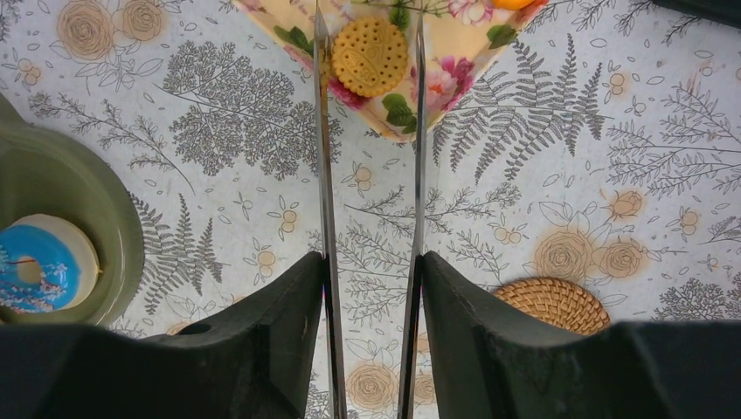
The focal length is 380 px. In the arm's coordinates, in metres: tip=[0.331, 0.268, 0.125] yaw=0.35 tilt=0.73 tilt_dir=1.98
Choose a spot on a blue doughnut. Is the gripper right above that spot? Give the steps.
Blue doughnut: at (39, 262)
Where the gripper would land: (383, 214)
Error right in the image ≈ -0.229 m
Error up in the image ≈ -0.027 m
Image right, in the arm's axes = (cos(yaw), sin(yaw)) = (cos(0.35), sin(0.35)) = (0.939, 0.343)
Image up, in the arm's axes = (-sin(yaw), cos(yaw)) = (-0.343, 0.939)
Move = error right * image right + error up * image up = -0.229 * (0.939, 0.343) + (-0.027) * (-0.343, 0.939) = (-0.206, -0.104) m
Target = tip + move = (0.331, 0.268) + (-0.206, -0.104) = (0.125, 0.164) m
Length of the move = sqrt((-0.206)^2 + (-0.104)^2) = 0.231 m
Lined up (within 0.02 m)? 0.231 >= 0.02, so no
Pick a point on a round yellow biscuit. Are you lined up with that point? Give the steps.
Round yellow biscuit: at (370, 56)
Where the gripper would land: (383, 214)
Error right in the image ≈ -0.007 m
Error up in the image ≈ 0.104 m
Image right, in the arm's axes = (cos(yaw), sin(yaw)) = (cos(0.35), sin(0.35)) = (0.939, 0.343)
Image up, in the arm's axes = (-sin(yaw), cos(yaw)) = (-0.343, 0.939)
Move = error right * image right + error up * image up = -0.007 * (0.939, 0.343) + 0.104 * (-0.343, 0.939) = (-0.042, 0.095) m
Target = tip + move = (0.331, 0.268) + (-0.042, 0.095) = (0.289, 0.363) m
Length of the move = sqrt((-0.042)^2 + 0.095^2) = 0.104 m
Lined up (within 0.02 m)? 0.104 >= 0.02, so no
